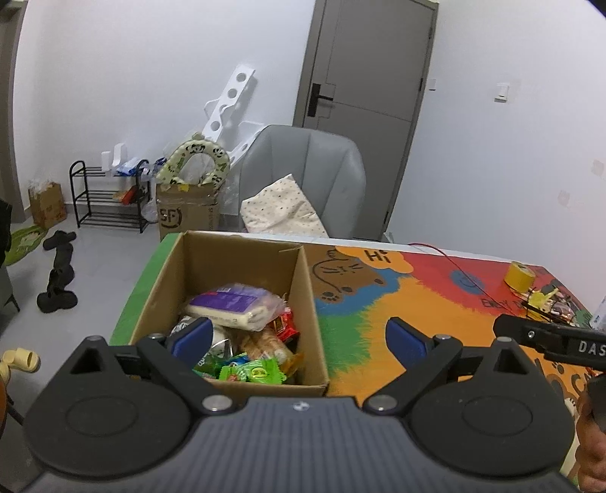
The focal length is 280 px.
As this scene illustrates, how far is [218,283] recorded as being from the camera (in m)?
0.373

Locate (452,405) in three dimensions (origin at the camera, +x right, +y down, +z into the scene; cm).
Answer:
(3.6, 3.6, 5.3)

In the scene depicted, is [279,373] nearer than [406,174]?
Yes

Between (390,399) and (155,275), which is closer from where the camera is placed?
(390,399)

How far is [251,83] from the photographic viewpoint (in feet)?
5.201

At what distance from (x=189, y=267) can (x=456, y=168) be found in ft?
5.064

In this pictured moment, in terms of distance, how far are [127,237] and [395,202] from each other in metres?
2.039

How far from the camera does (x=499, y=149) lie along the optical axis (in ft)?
3.385

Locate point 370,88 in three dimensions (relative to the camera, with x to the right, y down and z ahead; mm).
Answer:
(476, -1129, 1666)

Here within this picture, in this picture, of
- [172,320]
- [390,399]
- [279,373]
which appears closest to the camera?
[390,399]

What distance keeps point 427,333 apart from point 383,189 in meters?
1.836

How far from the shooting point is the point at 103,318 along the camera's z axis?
44.86 inches

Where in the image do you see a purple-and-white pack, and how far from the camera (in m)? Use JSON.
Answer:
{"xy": [235, 305], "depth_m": 0.282}

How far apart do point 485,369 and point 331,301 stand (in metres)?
0.368

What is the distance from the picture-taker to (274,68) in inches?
60.91

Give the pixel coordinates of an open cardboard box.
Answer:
[303,288]

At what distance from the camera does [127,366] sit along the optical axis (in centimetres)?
8.1

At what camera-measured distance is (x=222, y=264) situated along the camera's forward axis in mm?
359

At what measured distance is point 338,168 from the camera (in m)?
1.050

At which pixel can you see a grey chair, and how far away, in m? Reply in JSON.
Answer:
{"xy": [303, 178], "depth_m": 1.086}
